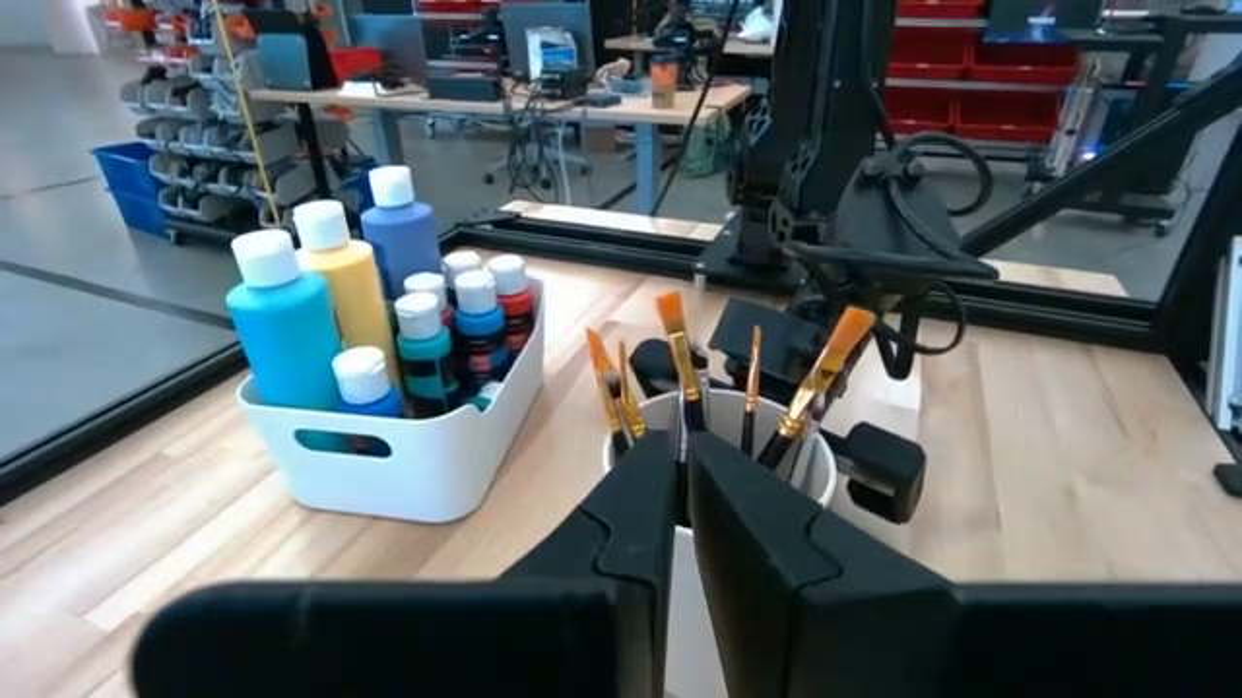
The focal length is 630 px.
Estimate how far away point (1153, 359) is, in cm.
53.3
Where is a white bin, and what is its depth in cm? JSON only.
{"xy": [424, 485], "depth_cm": 35.8}
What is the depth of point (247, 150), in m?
2.672
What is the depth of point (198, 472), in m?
0.417
